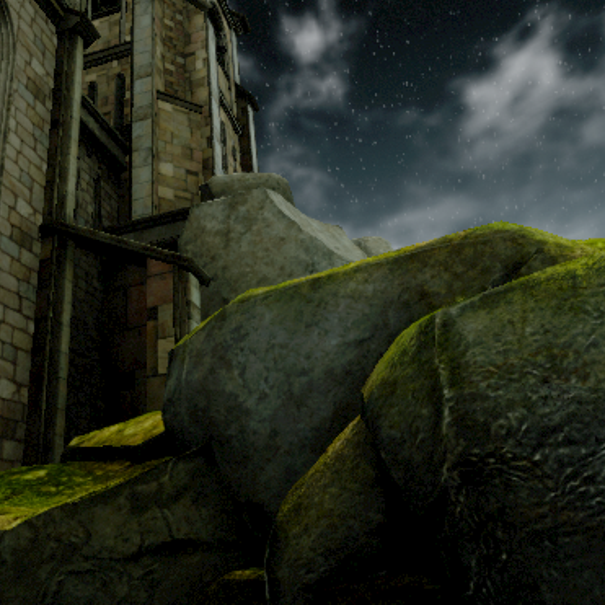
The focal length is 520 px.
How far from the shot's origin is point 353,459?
10.5 feet

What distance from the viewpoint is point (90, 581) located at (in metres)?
3.65

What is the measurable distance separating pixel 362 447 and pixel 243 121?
21242 millimetres

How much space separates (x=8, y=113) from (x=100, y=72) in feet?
25.7

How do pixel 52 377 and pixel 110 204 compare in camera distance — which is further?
pixel 110 204

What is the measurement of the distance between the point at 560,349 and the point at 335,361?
2127 millimetres

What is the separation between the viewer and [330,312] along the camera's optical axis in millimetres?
4376

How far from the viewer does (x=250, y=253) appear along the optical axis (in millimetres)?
12329

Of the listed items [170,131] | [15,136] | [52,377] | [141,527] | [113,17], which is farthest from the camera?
[113,17]

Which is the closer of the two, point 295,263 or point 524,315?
point 524,315

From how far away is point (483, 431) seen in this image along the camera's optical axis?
2144mm

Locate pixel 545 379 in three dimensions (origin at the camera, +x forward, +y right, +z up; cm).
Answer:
(215, 102, -33)

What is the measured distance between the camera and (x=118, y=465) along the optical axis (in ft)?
19.7

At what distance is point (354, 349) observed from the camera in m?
4.10

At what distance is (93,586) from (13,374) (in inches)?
293

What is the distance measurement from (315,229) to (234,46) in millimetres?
14437

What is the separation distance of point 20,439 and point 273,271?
6084 mm

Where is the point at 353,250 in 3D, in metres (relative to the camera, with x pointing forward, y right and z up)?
(14.87, 1.44, 1.43)

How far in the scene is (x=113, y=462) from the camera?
6086 mm

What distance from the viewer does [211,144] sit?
1683 cm

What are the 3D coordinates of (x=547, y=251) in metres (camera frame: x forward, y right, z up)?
(3.73, 1.75, 0.35)

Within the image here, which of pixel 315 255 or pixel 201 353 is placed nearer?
pixel 201 353

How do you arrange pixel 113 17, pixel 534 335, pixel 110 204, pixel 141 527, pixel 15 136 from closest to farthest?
1. pixel 534 335
2. pixel 141 527
3. pixel 15 136
4. pixel 110 204
5. pixel 113 17
